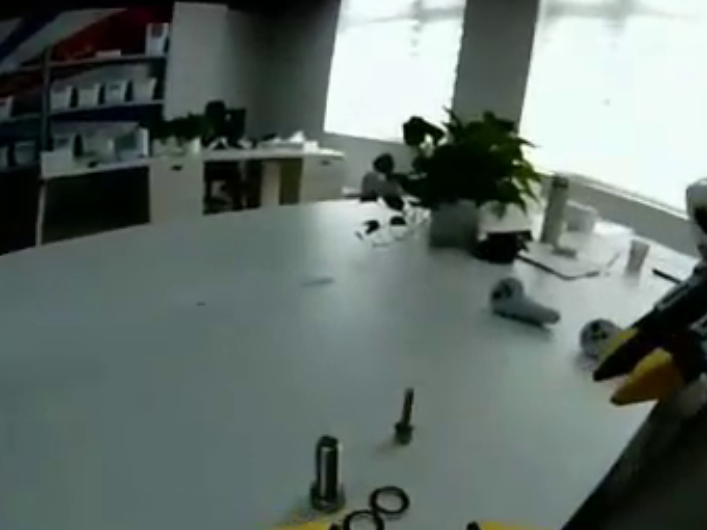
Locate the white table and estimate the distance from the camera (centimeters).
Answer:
[161, 385], 47.0 centimeters

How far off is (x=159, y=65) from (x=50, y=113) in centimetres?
148.7

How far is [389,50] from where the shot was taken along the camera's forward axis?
12.241ft

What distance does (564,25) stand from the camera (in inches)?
93.85

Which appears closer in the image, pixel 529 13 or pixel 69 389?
pixel 69 389

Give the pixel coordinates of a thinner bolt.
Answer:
(404, 416)

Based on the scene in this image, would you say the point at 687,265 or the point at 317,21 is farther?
the point at 317,21

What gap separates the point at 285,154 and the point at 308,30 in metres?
2.194

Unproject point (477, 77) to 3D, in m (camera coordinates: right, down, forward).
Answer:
(0.848, -1.377, 2.898)

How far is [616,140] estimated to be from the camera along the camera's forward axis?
2.266m

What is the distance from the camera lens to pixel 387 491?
1.138ft

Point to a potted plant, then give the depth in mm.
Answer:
(462, 167), 1078 mm

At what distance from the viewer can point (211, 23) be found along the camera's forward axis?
498.7cm

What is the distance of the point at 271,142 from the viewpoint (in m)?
3.934

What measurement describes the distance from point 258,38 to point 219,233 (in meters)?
5.361

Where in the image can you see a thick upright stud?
(325, 472)

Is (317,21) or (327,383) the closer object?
(327,383)

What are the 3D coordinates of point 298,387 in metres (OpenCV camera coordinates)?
(-0.065, 0.140, 0.493)

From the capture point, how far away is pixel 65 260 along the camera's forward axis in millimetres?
861

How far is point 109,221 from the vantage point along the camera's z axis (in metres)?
4.248

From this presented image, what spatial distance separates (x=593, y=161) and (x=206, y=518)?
2.787m
